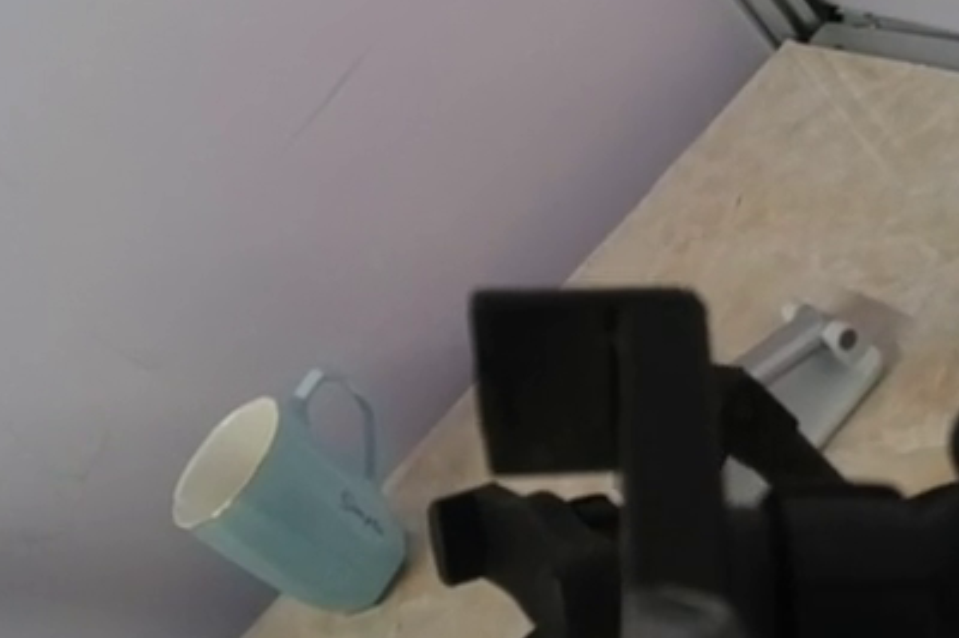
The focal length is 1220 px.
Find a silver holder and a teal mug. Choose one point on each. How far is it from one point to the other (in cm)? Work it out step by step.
Silver holder: at (818, 368), depth ≈ 53.1 cm
Teal mug: at (286, 504), depth ≈ 59.7 cm
Offset across the image ≈ 26.4 cm
Depth offset = 59.7 - 53.1 = 6.6 cm
Straight-line distance = √(offset across the image² + depth offset²) = √(26.4² + 6.6²) = 27.2 cm
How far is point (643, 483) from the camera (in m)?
0.108
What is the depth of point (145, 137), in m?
0.675
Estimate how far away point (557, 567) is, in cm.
28.4
